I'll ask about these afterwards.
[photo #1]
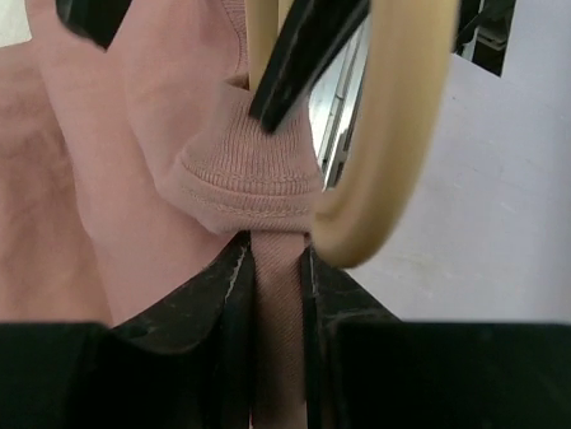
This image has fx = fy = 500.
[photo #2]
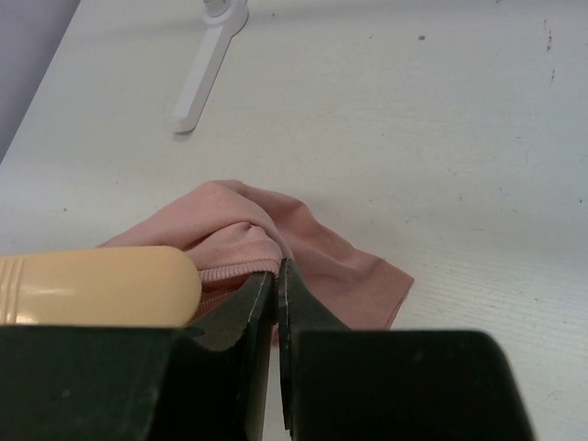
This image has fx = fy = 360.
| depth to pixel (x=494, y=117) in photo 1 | 43.6 centimetres |
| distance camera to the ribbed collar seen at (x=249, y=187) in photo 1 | 12.2 centimetres |
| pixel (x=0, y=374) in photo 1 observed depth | 3.4 centimetres |
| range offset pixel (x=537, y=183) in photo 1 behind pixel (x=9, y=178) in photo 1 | 15.3 centimetres |
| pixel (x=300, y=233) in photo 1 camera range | 12.3 centimetres |
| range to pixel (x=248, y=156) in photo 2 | 41.6 centimetres |
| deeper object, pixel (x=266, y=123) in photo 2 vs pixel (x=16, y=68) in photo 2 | pixel (x=16, y=68) in photo 2 |
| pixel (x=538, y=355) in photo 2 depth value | 24.9 centimetres |
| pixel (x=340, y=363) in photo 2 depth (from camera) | 3.2 centimetres |
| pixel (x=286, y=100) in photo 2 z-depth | 41.7 centimetres |
